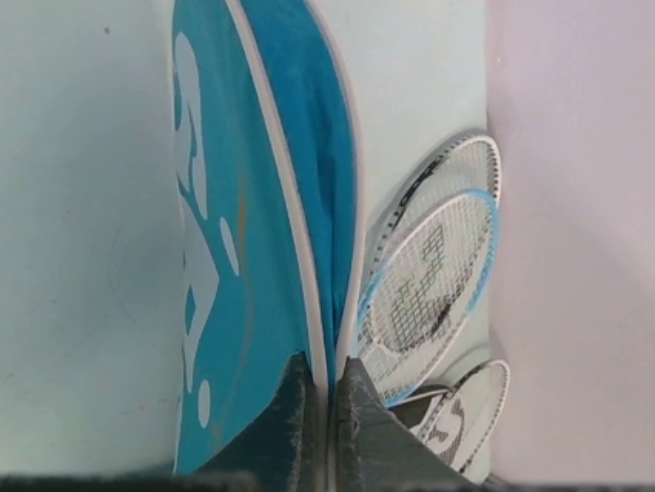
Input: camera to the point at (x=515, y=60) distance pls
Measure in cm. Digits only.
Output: 55.7
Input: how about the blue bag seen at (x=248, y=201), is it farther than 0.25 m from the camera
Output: no
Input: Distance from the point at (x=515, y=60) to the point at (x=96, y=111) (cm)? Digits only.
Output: 39.8
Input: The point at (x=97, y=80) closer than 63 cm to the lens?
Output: yes
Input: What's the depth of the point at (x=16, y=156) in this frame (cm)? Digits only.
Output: 27.3
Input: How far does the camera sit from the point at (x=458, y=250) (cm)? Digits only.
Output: 59.6
